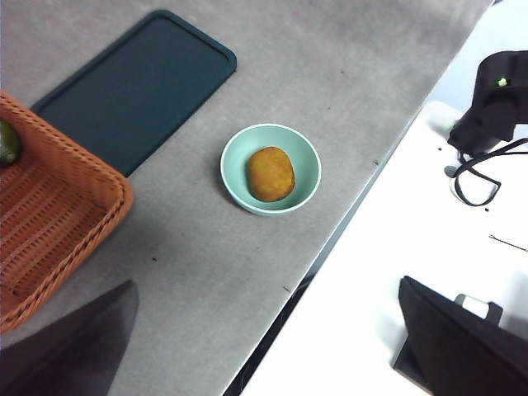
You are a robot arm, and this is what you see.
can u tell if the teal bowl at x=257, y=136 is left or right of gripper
left
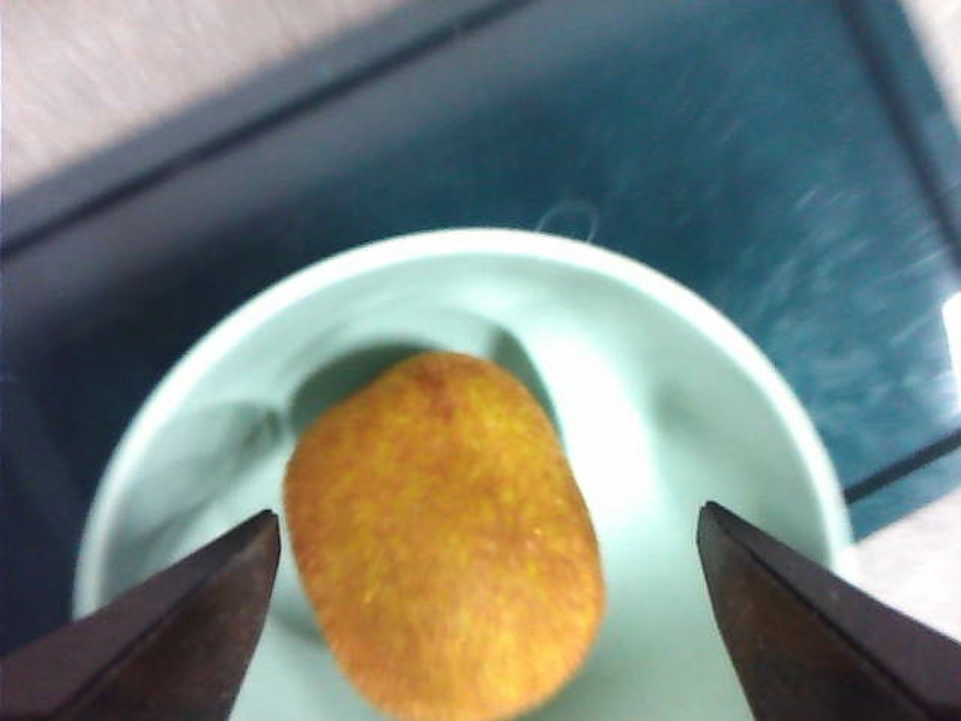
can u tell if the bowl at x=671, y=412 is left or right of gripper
right
